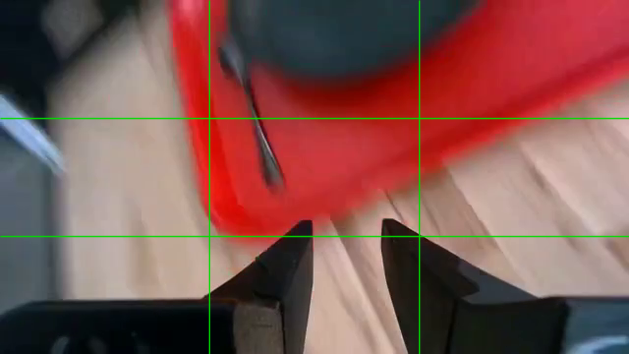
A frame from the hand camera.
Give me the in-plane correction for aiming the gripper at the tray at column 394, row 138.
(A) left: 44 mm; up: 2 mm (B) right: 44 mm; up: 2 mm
B
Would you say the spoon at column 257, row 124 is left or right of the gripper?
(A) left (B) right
A
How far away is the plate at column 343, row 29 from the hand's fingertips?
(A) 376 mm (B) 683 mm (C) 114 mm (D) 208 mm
D
